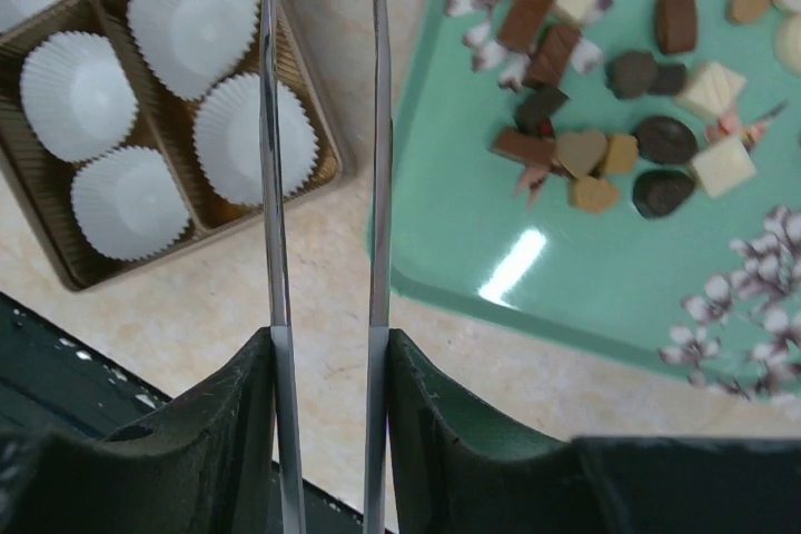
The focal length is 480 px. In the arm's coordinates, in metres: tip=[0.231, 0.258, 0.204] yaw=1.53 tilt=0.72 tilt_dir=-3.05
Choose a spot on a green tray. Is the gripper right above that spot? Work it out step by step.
Green tray: at (561, 273)
Where the gripper would land: (372, 258)
Offset right in the picture ~ 0.125 m
Offset up in the picture ~ -0.007 m
Picture right, in the arm's axes = (cos(yaw), sin(yaw)) = (cos(1.53), sin(1.53)) = (0.041, 0.999)
Picture up, in the arm's axes = (-sin(yaw), cos(yaw)) = (-0.999, 0.041)
Move = offset right * picture right + offset up * picture up = 0.125 * (0.041, 0.999) + (-0.007) * (-0.999, 0.041) = (0.012, 0.125) m
Goal = tip + move = (0.231, 0.258) + (0.012, 0.125) = (0.243, 0.383) m
Length of the move = sqrt(0.012**2 + 0.125**2) = 0.126 m
Lined up (within 0.02 m)? 0.126 >= 0.02, so no
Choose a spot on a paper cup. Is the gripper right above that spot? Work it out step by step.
Paper cup: at (80, 102)
Where the gripper would land: (372, 258)
Offset right in the picture ~ -0.192 m
Offset up in the picture ~ 0.103 m
Picture right, in the arm's axes = (cos(yaw), sin(yaw)) = (cos(1.53), sin(1.53)) = (0.041, 0.999)
Picture up, in the arm's axes = (-sin(yaw), cos(yaw)) = (-0.999, 0.041)
Move = offset right * picture right + offset up * picture up = -0.192 * (0.041, 0.999) + 0.103 * (-0.999, 0.041) = (-0.111, -0.188) m
Goal = tip + move = (0.231, 0.258) + (-0.111, -0.188) = (0.120, 0.070) m
Length of the move = sqrt((-0.111)**2 + (-0.188)**2) = 0.218 m
Lined up (within 0.02 m)? 0.218 >= 0.02, so no
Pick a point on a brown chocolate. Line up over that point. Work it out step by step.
Brown chocolate: at (672, 33)
Where the gripper would land: (372, 258)
Offset right in the picture ~ 0.167 m
Offset up in the picture ~ 0.133 m
Picture right, in the arm's axes = (cos(yaw), sin(yaw)) = (cos(1.53), sin(1.53)) = (0.041, 0.999)
Picture up, in the arm's axes = (-sin(yaw), cos(yaw)) = (-0.999, 0.041)
Move = offset right * picture right + offset up * picture up = 0.167 * (0.041, 0.999) + 0.133 * (-0.999, 0.041) = (-0.126, 0.172) m
Goal = tip + move = (0.231, 0.258) + (-0.126, 0.172) = (0.105, 0.430) m
Length of the move = sqrt((-0.126)**2 + 0.172**2) = 0.213 m
Already lined up (within 0.02 m)? 0.213 >= 0.02, so no
